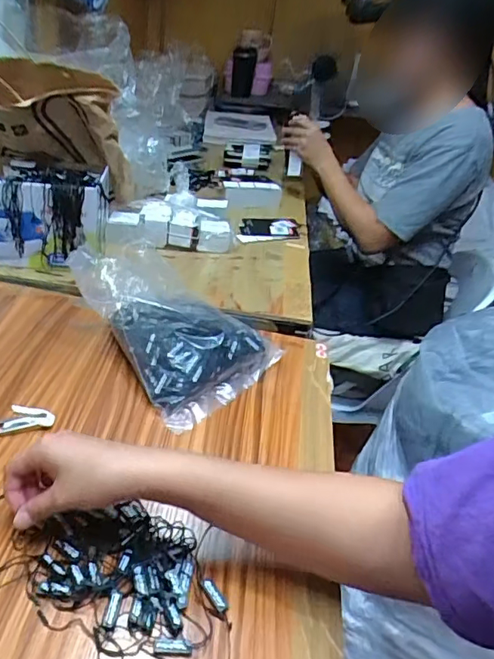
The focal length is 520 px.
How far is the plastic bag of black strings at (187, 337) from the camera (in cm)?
67.2
